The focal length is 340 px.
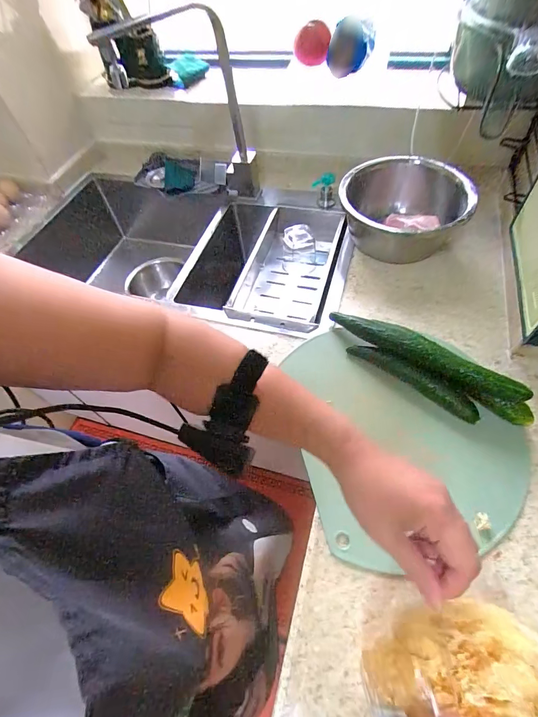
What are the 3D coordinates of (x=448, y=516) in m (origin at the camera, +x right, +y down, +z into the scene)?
(0.127, 0.112, 0.244)

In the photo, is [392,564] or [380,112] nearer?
[392,564]

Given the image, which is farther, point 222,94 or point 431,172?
point 222,94

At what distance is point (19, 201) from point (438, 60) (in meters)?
1.03

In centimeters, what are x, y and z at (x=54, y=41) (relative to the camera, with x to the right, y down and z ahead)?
(-57.8, -85.5, 92.8)

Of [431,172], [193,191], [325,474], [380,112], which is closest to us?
[325,474]

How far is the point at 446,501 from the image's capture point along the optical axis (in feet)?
0.82

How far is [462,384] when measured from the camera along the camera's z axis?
1.494 ft

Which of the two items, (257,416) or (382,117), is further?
(382,117)

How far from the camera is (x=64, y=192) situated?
0.92m

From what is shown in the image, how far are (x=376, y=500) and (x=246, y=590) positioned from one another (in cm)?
20.1

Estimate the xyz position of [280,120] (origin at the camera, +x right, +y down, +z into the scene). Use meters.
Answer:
(0.024, -0.509, 0.736)

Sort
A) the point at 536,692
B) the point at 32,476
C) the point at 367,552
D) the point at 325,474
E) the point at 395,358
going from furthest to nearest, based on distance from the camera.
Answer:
the point at 395,358
the point at 325,474
the point at 367,552
the point at 536,692
the point at 32,476

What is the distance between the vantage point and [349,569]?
0.39m

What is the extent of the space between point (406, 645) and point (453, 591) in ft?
0.18

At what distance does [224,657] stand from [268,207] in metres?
0.78

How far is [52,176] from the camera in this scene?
0.86 m

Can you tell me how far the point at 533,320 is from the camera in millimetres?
473

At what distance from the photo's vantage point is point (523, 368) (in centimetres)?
51.4

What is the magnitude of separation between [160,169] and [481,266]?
0.74 metres

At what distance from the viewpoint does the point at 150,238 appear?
104.5 centimetres

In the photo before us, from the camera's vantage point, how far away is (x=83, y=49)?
35.39 inches

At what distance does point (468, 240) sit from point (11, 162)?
3.749ft
